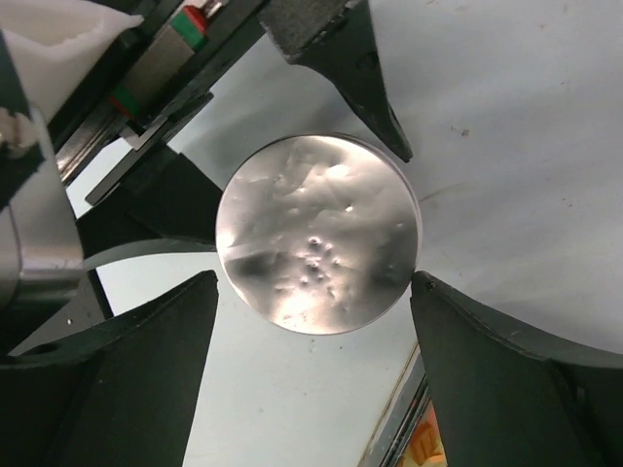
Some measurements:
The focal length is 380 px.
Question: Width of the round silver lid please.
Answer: The round silver lid: about 8.0cm.

